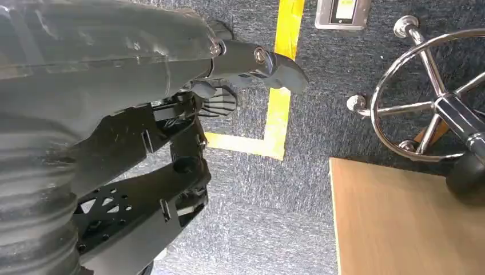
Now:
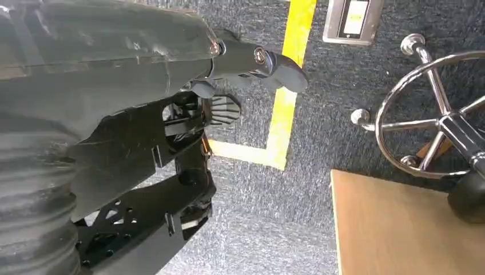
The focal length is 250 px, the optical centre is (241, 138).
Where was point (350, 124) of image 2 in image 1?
[346, 110]
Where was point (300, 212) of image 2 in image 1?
[301, 202]
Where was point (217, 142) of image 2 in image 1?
[215, 135]
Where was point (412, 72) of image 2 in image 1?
[404, 54]
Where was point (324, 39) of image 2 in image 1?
[317, 26]
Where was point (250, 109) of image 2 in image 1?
[246, 99]
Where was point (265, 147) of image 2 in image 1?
[262, 138]
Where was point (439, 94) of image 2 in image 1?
[433, 76]
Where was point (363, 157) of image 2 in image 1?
[361, 144]
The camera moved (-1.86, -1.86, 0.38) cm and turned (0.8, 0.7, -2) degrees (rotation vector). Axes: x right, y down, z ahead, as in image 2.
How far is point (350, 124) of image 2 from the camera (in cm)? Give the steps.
Same point in image 1: (346, 110)
Lens distortion: small
Without the rotation = (346, 110) rotated by (-0.8, -0.7, 2) degrees = (343, 117)
Disparity in x = 343 - 350 = -7 px, too small to triangulate
Estimated depth ~ 74.2 cm
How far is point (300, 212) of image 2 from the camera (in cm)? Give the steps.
Same point in image 1: (301, 202)
Lens distortion: small
Without the rotation = (301, 202) rotated by (-0.8, -0.7, 2) degrees = (296, 208)
Disparity in x = 296 - 300 = -4 px, too small to triangulate
Estimated depth ~ 98.0 cm
